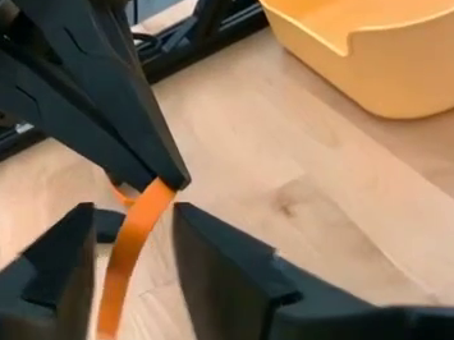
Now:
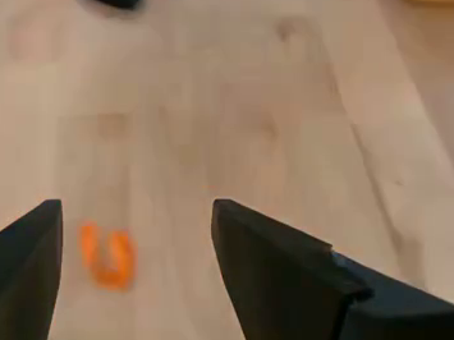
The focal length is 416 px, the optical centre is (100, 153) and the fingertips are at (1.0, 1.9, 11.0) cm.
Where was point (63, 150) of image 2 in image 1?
out of view
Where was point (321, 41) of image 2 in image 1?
[330, 199]
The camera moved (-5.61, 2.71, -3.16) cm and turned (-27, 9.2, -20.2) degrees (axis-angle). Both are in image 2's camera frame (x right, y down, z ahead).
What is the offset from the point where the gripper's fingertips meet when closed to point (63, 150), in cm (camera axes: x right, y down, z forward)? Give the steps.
In image 1: out of view, so can't triangulate
Estimated depth ≈ 27.0 cm
Right of the camera = (x - centre x) · depth / focal length = (63 - 100) · 27.0 / 416 = -2.4 cm
Down from the camera = (y - centre y) · depth / focal length = (150 - 153) · 27.0 / 416 = -0.2 cm
From the fingertips = (right, down, depth) - fingertips = (-2.4, -0.2, 27.0) - (1.0, 1.9, 11.0) = (-3.4, -2.1, 16.0) cm
Is that point where the fingertips would close? no
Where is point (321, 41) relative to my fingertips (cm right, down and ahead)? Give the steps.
In image 1: (330, 199)
Lens distortion: small
Corrected for the turn = (330, 199) rotated by (27, -9.2, 20.2) degrees = (259, 68)
Parallax in x = 259 - 321 = -62 px
Pixels from centre = 259 - 100 = 159 px
Depth = (focal length · move right - pixels from centre · move ahead) / parallax = (416 · (-5.61) - 159 · (-3.16)) / (-62) = (-2333.76 - (-502.44)) / (-62) = -1831.32 / (-62) = 29.5 cm
Right of the camera = (x - centre x) · depth / focal length = (321 - 100) · 29.5 / 416 = 15.7 cm
Down from the camera = (y - centre y) · depth / focal length = (41 - 153) · 29.5 / 416 = -7.9 cm
From the fingertips = (right, down, depth) - fingertips = (15.7, -7.9, 29.5) - (1.0, 1.9, 11.0) = (14.7, -9.8, 18.5) cm
Is that point where the fingertips would close? no
